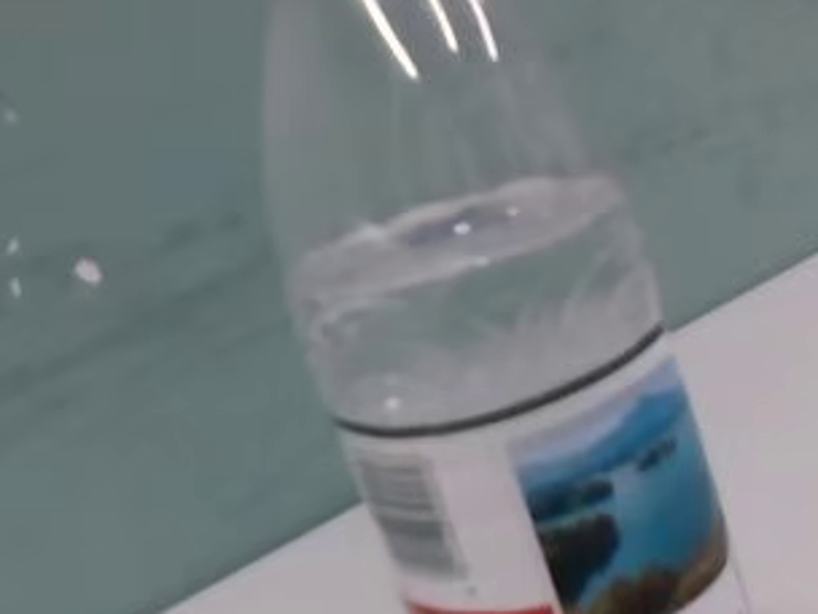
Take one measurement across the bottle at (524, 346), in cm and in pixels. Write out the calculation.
Real size ≈ 6.0 cm
Edges: (330, 408), (658, 304)
Apparent size = √((658 - 330)² + (408 - 304)²) = 344 px
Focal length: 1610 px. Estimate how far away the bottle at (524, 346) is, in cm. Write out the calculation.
Depth = focal length × real size / apparent size = 1610 × 6.0 / 344 = 28.1 cm
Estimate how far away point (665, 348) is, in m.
0.284
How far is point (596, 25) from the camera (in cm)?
64.9
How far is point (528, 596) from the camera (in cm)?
28.4
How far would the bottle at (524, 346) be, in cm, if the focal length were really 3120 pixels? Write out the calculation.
Depth = focal length × real size / apparent size = 3120 × 6.0 / 344 = 54.4 cm
